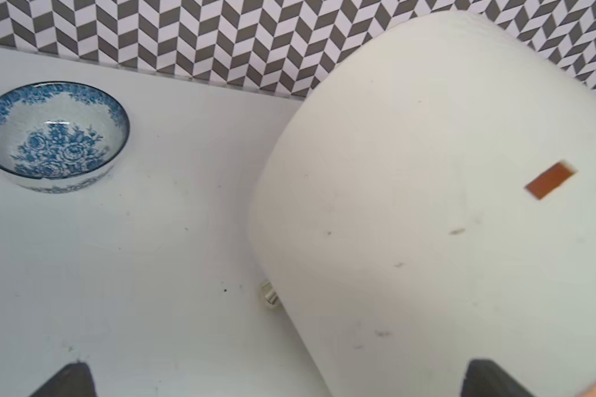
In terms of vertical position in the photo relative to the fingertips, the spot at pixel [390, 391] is further down.
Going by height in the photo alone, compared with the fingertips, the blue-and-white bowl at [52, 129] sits higher.
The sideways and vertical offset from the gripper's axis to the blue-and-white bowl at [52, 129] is 8.2 in to the left and 2.7 in down.
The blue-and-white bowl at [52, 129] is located 14.5 in from the end effector's fingertips.
